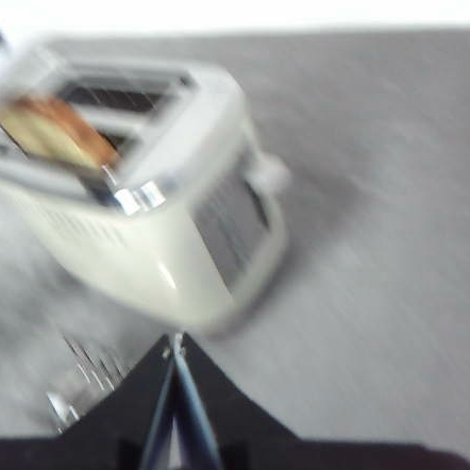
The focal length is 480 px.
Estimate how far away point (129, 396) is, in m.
0.093
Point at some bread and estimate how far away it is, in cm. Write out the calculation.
Pixel: (43, 124)
Edges: (17, 101), (90, 168)
Size in the image = sqrt((90 - 17)^2 + (168 - 101)^2) = 99 px
Real size ≈ 7.1 cm
Distance from the camera = focal length * real size / size in the image = 480 * 7.1 / 99 = 34.4 cm
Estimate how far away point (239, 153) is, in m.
0.351
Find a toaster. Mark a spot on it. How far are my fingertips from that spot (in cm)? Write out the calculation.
Where the fingertips would meet: at (179, 368), depth ≈ 12.3 cm
Toaster: at (178, 233), depth ≈ 33.6 cm
Forward = object depth - fingertip depth = 33.6 - 12.3 = 21.3 cm
Right of the fingertips ≈ 0.1 cm
Down from the fingertips ≈ -4.4 cm
Straight-line distance = sqrt(forward^2 + right^2 + down^2) = sqrt(21.3^2 + 0.1^2 + (-4.4)^2) = 21.7 cm
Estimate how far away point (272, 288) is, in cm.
45.1
